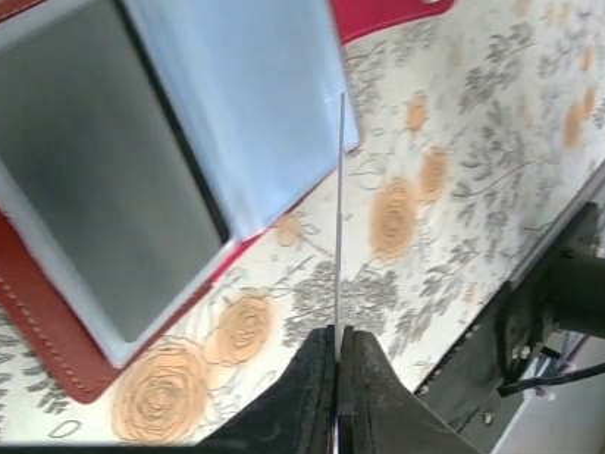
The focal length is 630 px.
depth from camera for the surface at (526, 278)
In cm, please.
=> 45.9 centimeters
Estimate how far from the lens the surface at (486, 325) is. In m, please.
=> 0.422 meters
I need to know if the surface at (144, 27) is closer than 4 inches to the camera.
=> No
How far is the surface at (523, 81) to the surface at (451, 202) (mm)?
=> 113 millimeters
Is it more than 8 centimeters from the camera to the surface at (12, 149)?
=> Yes
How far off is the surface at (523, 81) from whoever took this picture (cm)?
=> 41.0 centimeters
